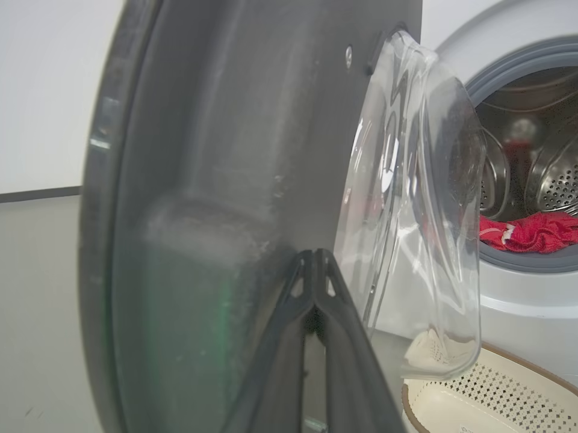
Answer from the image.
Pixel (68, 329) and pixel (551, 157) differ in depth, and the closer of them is pixel (551, 157).
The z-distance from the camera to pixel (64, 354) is 688 millimeters.
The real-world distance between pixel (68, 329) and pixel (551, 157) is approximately 1226 millimeters.
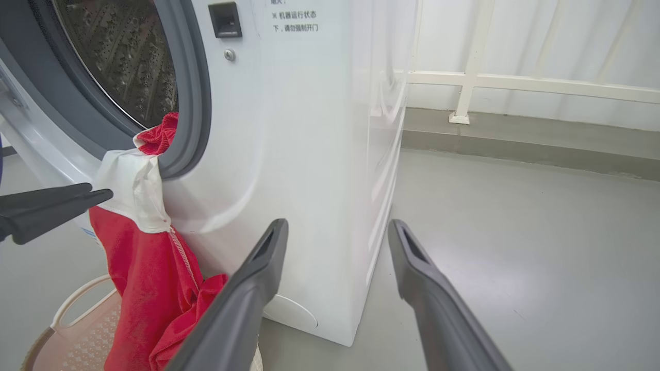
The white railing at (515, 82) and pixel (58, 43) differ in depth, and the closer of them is pixel (58, 43).
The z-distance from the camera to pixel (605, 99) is 762 millimeters.
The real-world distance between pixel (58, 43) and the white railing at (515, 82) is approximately 1010 millimeters.
